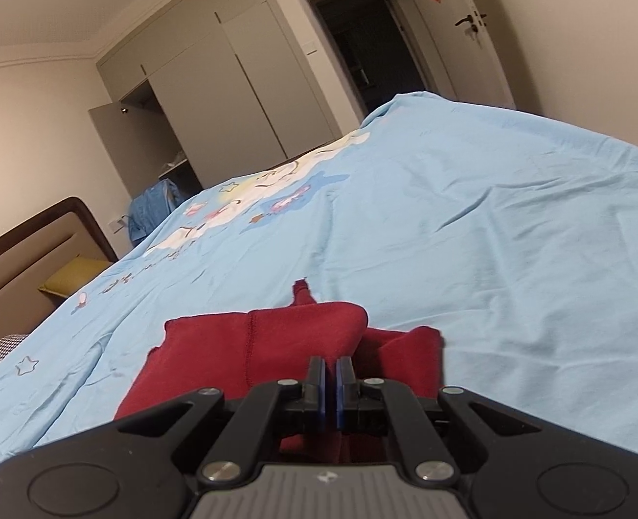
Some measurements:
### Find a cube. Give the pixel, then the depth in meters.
not in frame

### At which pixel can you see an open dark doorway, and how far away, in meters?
(364, 52), 3.8 meters

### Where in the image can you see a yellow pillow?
(76, 272)

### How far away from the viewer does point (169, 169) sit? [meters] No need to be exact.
3.2

